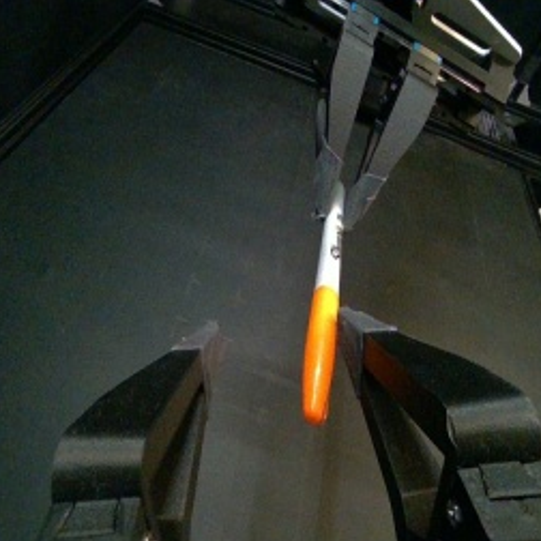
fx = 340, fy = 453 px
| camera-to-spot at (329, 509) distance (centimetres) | 28.3 |
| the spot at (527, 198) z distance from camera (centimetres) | 56.5 |
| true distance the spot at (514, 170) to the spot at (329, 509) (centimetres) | 58.0 |
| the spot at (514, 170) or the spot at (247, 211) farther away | spot at (514, 170) |
